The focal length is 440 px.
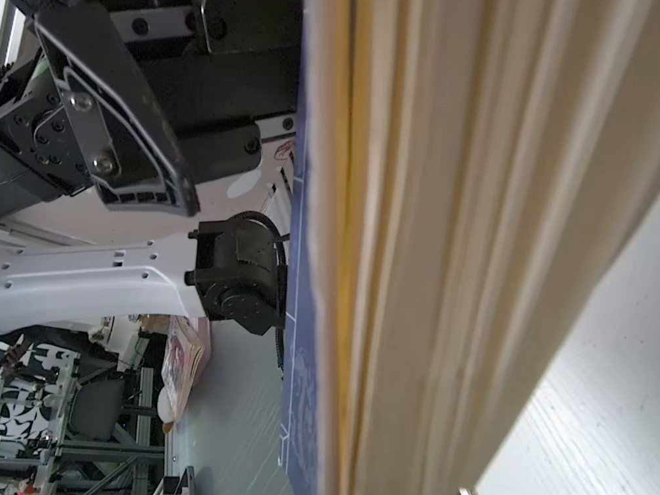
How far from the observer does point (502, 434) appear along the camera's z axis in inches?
2.80

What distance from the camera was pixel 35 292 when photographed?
38.1 centimetres

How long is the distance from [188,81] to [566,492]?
0.273m

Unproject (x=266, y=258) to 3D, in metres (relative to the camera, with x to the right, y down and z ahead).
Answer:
(-0.057, 0.012, 0.416)

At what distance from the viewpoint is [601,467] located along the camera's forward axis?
0.218m

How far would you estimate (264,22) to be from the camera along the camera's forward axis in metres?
0.193

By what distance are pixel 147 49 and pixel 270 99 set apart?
0.051 metres

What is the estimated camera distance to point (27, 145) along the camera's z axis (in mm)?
273

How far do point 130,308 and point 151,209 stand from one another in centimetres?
26.9

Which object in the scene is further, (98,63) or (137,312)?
(137,312)

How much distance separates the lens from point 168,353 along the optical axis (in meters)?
0.863

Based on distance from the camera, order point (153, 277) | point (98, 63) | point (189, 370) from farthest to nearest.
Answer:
1. point (189, 370)
2. point (153, 277)
3. point (98, 63)

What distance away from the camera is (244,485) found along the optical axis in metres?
0.541

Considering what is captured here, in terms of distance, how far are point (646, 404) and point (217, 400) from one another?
23.99 inches

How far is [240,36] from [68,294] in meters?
0.293

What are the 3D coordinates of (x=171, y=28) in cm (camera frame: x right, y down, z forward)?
(-6.1, -7.9, 18.8)

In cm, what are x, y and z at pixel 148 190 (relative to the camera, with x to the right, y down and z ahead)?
(-6.3, -1.8, 16.2)

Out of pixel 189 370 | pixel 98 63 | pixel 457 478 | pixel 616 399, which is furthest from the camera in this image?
pixel 189 370

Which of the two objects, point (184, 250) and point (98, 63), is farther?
point (184, 250)

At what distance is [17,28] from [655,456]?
0.684m

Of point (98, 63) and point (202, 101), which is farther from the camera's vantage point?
point (202, 101)

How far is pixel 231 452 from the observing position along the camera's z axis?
60.2 cm

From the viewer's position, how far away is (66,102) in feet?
0.533
